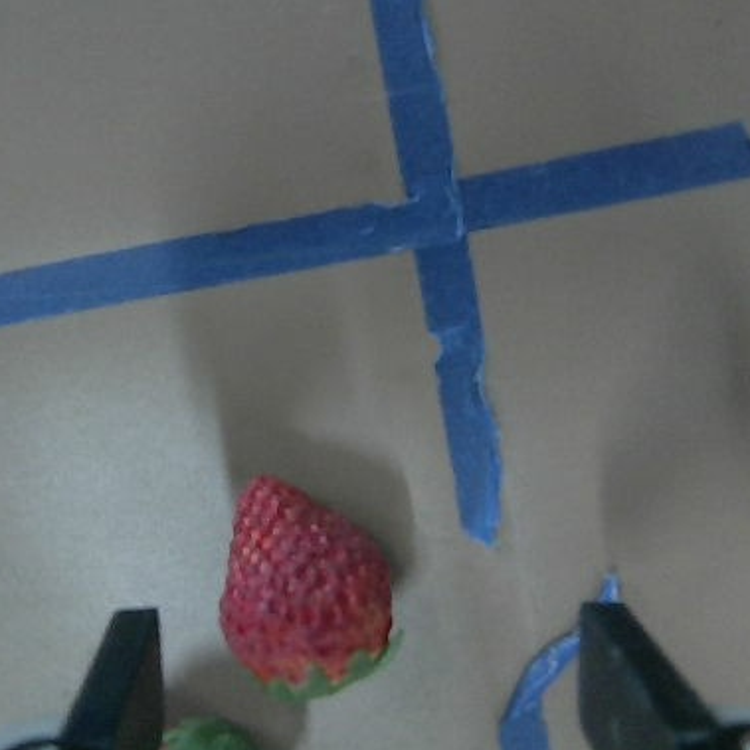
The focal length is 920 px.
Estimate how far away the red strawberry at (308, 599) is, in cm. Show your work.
Real span ≈ 3.3 cm
Edges: (292, 698), (324, 506)
Span in the image = √((324 - 292)² + (698 - 506)²) = 195 px
Distance = focal length · real span / span in the image = 920 · 3.3 / 195 = 15.6 cm
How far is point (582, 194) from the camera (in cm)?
16.0
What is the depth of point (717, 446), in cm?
16.7
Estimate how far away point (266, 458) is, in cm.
17.5
